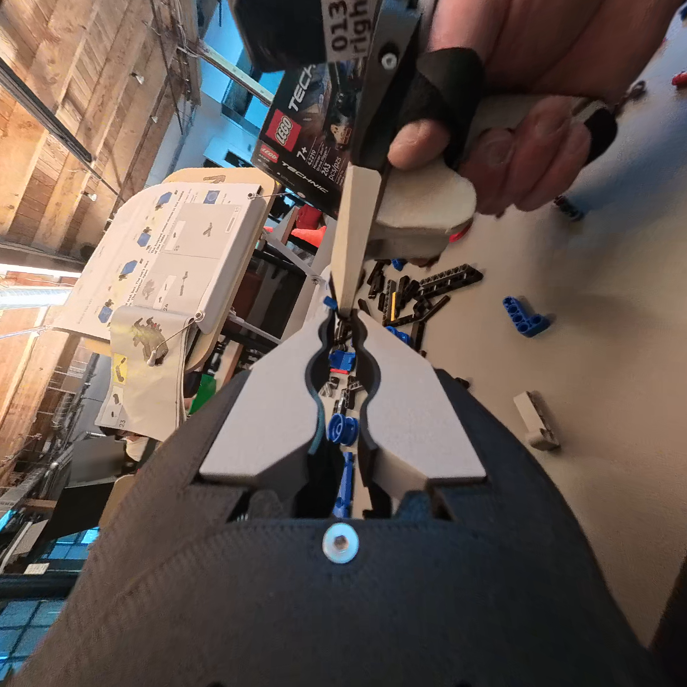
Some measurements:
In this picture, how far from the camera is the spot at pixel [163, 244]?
441 millimetres

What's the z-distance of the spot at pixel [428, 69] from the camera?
111 millimetres

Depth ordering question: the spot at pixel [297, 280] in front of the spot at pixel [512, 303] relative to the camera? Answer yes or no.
No

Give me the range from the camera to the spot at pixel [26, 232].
3958 millimetres

